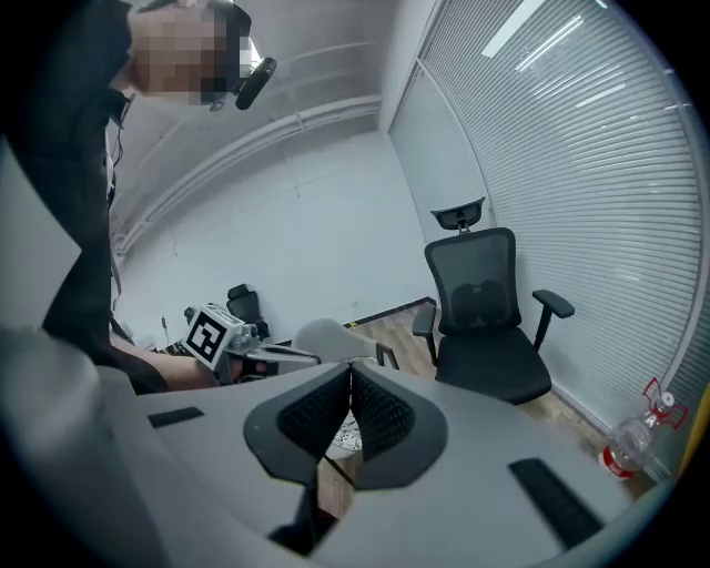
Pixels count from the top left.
depth of pixel (416,191) = 1.82 m
pixel (388,271) depth estimate = 2.30 m
dist pixel (275,154) to pixel (333,305) = 2.39 m
Distance (pixel (387,184), pixel (388,271)) = 1.18 m
depth at pixel (275,154) = 1.96 m
depth reading for pixel (255,293) = 2.30 m
spatial distance pixel (255,293) to pixel (229,254) = 0.76 m
